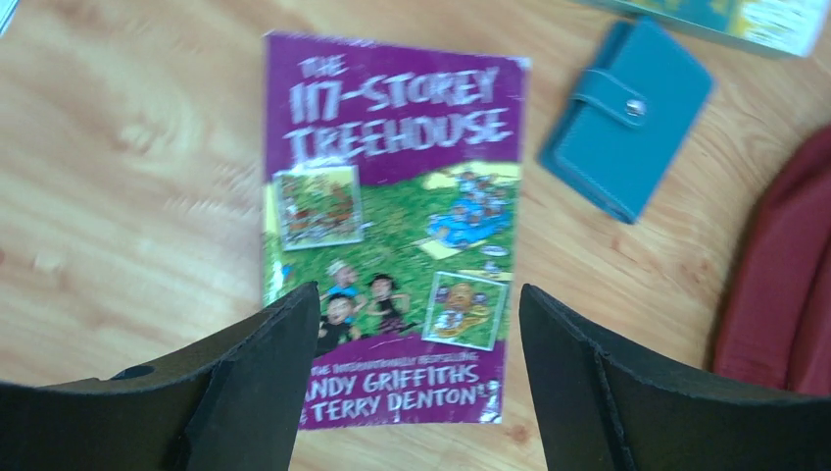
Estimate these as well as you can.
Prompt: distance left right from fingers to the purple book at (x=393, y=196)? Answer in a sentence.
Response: Centering the tool tip on the purple book calls for a sideways translation of 1.4 cm left.

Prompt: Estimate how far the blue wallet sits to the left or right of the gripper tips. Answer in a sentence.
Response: Lining my fingers up with the blue wallet takes a sideways move of 12.2 cm right.

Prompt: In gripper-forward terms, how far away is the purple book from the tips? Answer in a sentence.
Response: Along the gripper's pointing direction, the purple book lies ahead of the fingertips by 7.1 cm.

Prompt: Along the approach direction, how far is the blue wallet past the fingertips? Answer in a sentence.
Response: The remaining forward travel before the fingers are even with the blue wallet is 13.2 cm.

